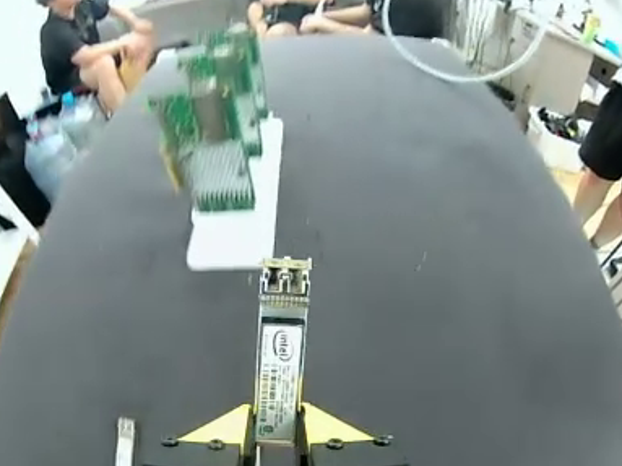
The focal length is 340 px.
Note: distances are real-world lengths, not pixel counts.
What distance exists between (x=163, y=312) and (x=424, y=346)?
22.0cm

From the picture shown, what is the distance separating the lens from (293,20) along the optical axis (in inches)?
65.80

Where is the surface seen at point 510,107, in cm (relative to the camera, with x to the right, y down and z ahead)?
(112.9, -73.3, 160.1)

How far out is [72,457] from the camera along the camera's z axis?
0.589 ft

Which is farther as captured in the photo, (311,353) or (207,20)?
(207,20)

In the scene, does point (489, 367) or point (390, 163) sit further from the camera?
point (390, 163)

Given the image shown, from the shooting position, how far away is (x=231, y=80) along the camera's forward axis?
0.905 feet

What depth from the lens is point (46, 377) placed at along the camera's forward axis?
223 mm

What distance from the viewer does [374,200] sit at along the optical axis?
0.35m

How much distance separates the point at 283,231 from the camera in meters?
0.32

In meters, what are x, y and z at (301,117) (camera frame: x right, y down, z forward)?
(-0.011, -0.160, 0.456)

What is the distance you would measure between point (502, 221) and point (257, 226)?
259 mm

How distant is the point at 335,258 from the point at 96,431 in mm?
253

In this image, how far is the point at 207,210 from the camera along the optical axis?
0.29m

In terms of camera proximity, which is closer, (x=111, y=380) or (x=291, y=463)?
(x=291, y=463)

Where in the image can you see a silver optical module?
(278,359)

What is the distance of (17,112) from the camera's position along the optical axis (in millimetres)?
1173

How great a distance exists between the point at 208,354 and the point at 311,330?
0.08 metres
